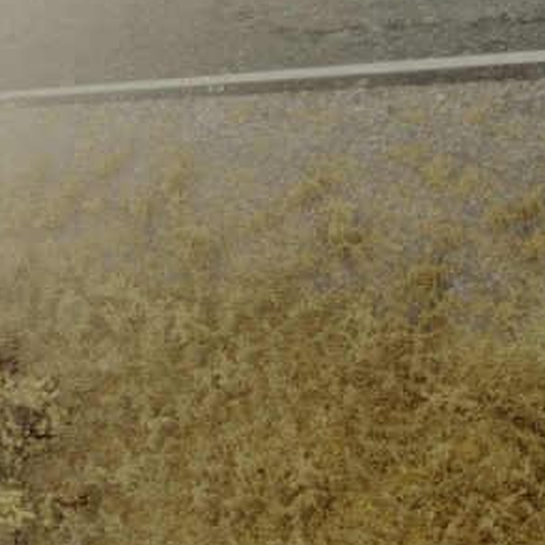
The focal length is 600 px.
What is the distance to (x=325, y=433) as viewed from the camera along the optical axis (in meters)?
6.75

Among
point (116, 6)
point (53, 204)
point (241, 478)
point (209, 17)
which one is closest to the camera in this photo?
point (241, 478)

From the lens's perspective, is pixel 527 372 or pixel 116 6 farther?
pixel 116 6

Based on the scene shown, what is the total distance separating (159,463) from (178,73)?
23.8 feet

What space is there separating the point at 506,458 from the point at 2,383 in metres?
5.59

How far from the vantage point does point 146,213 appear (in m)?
9.41

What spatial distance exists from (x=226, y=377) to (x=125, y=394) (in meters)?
1.51

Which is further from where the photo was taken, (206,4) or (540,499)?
(206,4)

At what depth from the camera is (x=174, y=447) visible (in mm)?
7142

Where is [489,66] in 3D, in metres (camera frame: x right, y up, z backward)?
(2.70, 2.50, -8.82)

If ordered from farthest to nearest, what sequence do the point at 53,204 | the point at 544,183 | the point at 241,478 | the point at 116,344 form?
the point at 53,204, the point at 116,344, the point at 544,183, the point at 241,478

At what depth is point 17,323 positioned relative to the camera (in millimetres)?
9155

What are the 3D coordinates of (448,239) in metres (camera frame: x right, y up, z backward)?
(1.98, 0.29, -7.44)

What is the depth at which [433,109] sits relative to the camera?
8797mm

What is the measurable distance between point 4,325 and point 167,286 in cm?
274

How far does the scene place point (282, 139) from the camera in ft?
31.5

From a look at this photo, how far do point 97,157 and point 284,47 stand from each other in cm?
349

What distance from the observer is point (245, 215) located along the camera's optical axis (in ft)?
28.8

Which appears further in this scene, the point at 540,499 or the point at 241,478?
the point at 241,478

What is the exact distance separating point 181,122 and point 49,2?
6385mm

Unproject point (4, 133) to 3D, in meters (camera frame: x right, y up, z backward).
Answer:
(-5.68, 2.84, -12.75)

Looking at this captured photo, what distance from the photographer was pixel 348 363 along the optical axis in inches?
275

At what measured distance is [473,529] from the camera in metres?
5.71
